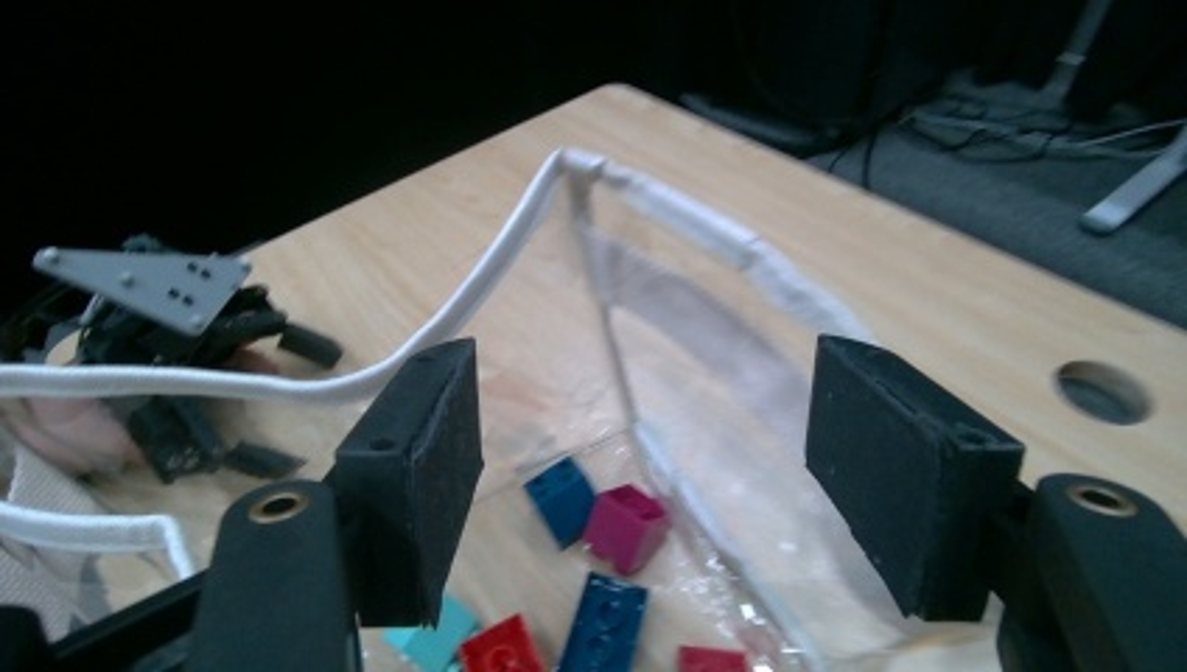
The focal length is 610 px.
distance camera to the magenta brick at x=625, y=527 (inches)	11.8
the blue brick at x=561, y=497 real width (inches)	1.1
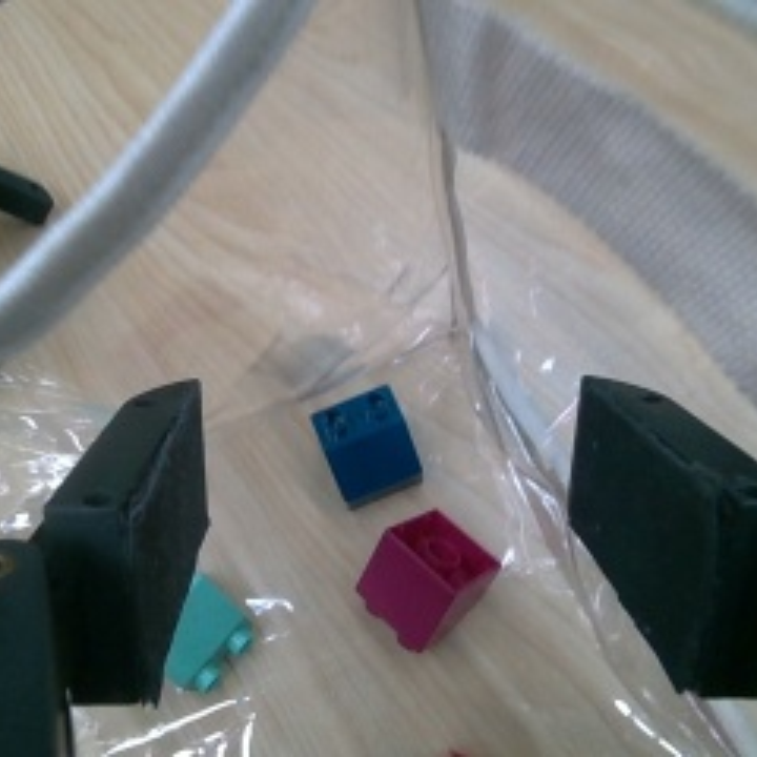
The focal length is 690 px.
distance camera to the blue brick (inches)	9.6
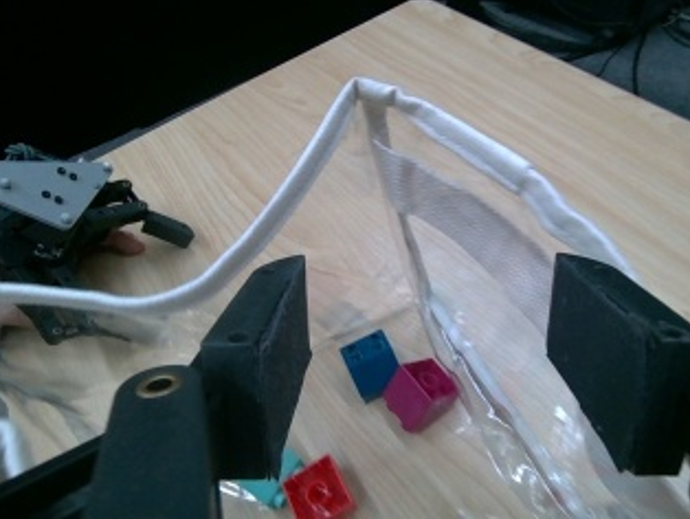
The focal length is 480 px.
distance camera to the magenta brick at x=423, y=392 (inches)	11.3
